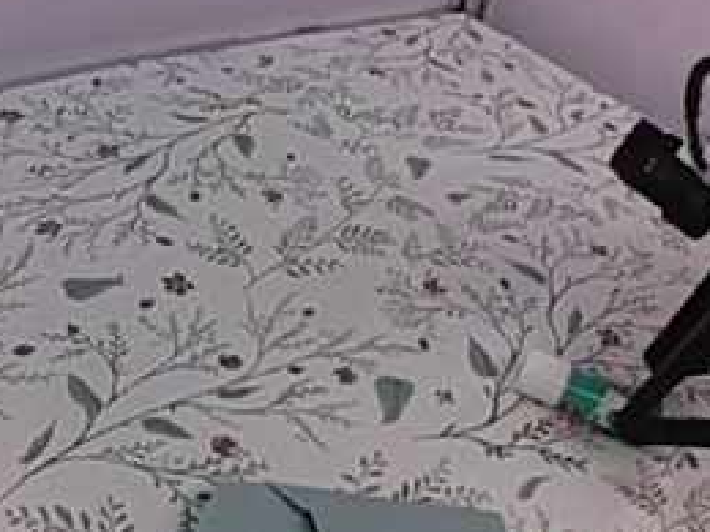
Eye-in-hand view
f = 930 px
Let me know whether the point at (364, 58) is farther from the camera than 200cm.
No
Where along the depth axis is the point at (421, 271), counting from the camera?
53.0cm
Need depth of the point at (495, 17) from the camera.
95.8cm
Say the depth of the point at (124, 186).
53.3cm
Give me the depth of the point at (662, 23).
81.9cm
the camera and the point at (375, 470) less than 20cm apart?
No
